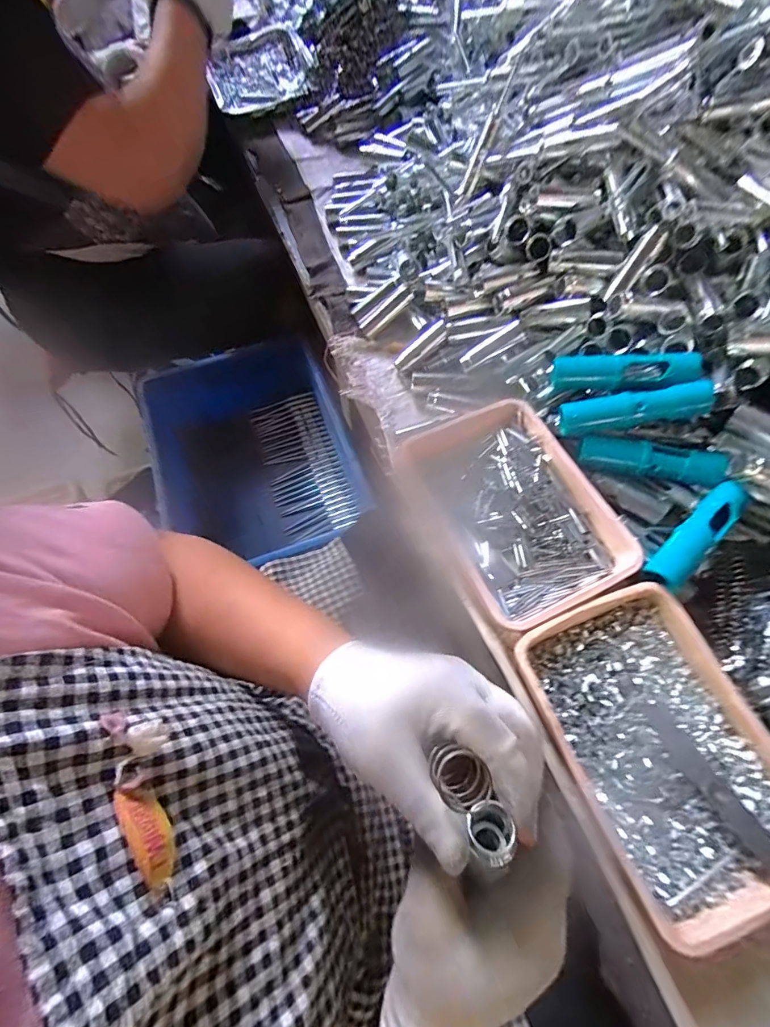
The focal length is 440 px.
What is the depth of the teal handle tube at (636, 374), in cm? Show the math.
Edge pixels: (548, 374), (704, 370)
Physical size: about 14.3 cm
Size in the image = sqrt((704 - 548)^2 + (374 - 370)^2) = 156 px
Distance = focal length * physical size / size in the image = 440 * 14.3 / 156 = 40.3 cm
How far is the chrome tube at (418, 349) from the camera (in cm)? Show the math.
Edge pixels: (398, 370), (447, 323)
Physical size: about 7.6 cm
Size in the image = sqrt((447 - 398)^2 + (370 - 323)^2) = 68 px
Distance = focal length * physical size / size in the image = 440 * 7.6 / 68 = 49.2 cm
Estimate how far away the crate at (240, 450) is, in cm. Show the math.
Edge pixels: (217, 355), (278, 551)
Physical size: about 36.2 cm
Size in the image = sqrt((278 - 217)^2 + (551 - 355)^2) = 205 px
Distance = focal length * physical size / size in the image = 440 * 36.2 / 205 = 77.7 cm
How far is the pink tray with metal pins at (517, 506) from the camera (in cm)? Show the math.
Edge pixels: (436, 425), (582, 605)
Physical size: about 21.3 cm
Size in the image = sqrt((582 - 436)^2 + (605 - 425)^2) = 232 px
Distance = focal length * physical size / size in the image = 440 * 21.3 / 232 = 40.4 cm
